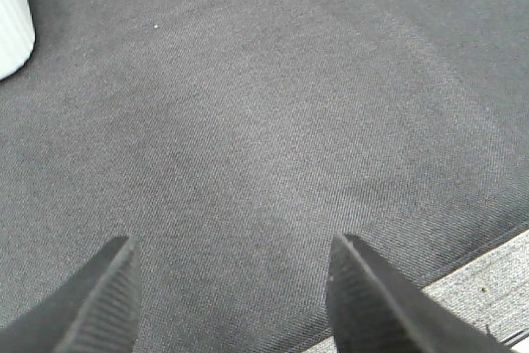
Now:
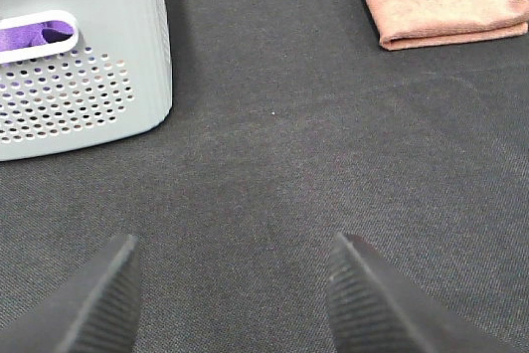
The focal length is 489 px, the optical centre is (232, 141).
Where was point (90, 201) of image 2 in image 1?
out of view
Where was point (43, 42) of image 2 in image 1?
out of view
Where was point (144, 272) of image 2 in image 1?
[46, 234]
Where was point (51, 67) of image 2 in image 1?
out of view
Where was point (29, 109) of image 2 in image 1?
out of view
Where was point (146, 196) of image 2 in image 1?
[30, 149]
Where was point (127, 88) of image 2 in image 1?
out of view
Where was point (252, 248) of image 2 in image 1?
[159, 181]
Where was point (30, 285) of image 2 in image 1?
out of view
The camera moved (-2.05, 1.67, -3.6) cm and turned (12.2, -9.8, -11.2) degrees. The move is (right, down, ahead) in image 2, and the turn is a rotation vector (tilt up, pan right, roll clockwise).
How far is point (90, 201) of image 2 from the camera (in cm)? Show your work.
Match in image 1: out of view, so can't triangulate
Depth ~ 42.8 cm
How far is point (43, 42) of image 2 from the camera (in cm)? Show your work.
Match in image 1: out of view, so can't triangulate
Depth ~ 43.4 cm
